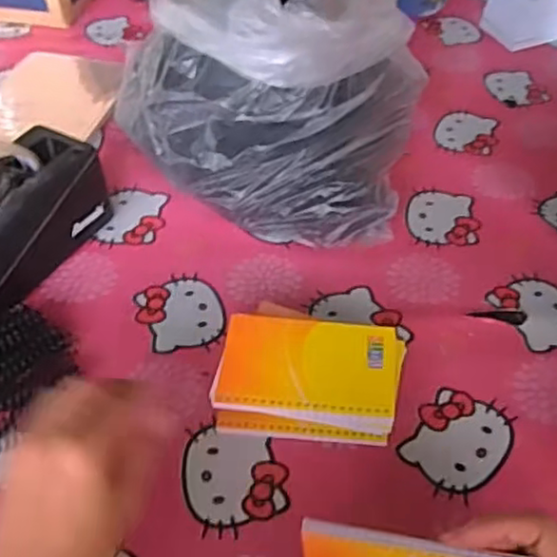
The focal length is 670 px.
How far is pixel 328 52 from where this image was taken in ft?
1.891

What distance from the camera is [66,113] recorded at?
42.72 inches

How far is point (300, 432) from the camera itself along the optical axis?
1.720 feet

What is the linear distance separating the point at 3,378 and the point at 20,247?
0.117 metres

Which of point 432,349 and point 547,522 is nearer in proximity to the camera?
point 547,522

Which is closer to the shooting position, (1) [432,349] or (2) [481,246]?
(1) [432,349]

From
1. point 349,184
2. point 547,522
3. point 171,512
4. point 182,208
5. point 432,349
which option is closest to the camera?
point 547,522

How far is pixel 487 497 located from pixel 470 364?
0.375 ft

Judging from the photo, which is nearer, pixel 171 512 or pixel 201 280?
pixel 171 512

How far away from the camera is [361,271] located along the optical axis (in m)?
0.637

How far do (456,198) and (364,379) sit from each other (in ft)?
0.934

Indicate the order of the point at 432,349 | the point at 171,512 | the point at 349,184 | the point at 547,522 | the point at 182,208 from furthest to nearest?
1. the point at 182,208
2. the point at 349,184
3. the point at 432,349
4. the point at 171,512
5. the point at 547,522

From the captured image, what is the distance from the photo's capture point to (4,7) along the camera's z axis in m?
0.983

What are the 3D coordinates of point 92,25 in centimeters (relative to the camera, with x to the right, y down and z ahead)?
(-27.0, -36.9, 97.3)

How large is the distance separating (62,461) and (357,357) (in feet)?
0.759

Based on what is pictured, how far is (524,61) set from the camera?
89.2cm

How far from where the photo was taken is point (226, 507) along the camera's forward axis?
1.619ft

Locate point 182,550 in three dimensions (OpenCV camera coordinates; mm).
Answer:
(-64, 185, 475)

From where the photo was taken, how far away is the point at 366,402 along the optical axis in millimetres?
497

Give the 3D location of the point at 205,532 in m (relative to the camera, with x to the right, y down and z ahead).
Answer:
(-0.050, 0.176, 0.483)

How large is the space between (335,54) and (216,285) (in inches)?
9.26

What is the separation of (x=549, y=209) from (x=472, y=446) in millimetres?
297

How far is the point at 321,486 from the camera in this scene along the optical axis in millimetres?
499
